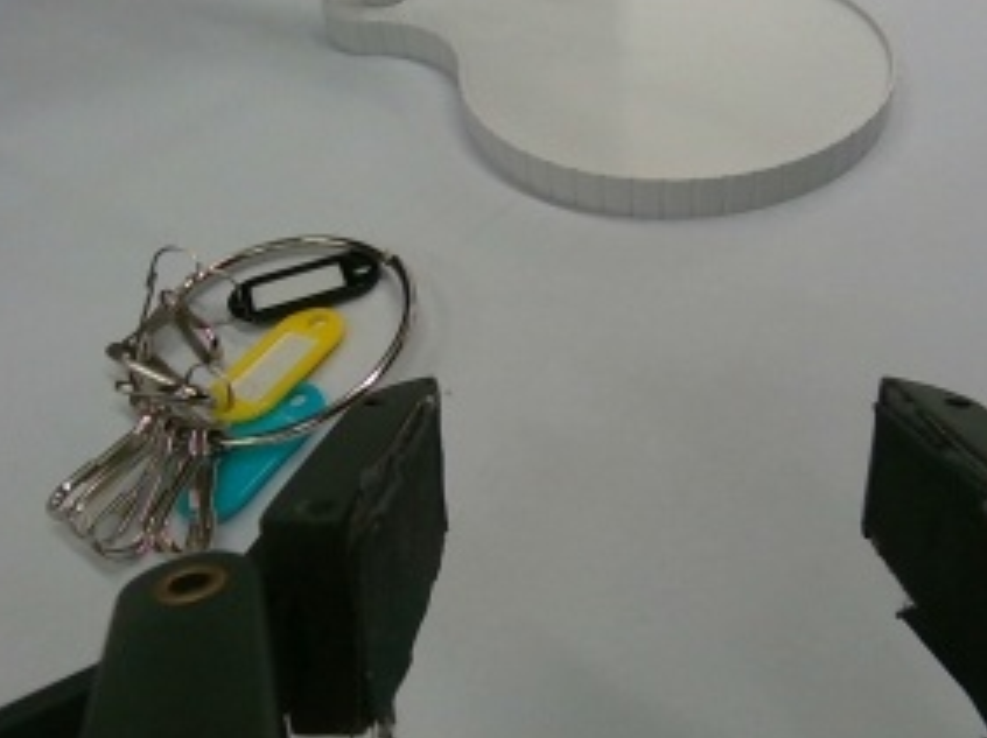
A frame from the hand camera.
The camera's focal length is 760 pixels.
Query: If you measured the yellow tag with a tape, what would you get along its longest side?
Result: roughly 4.6 cm
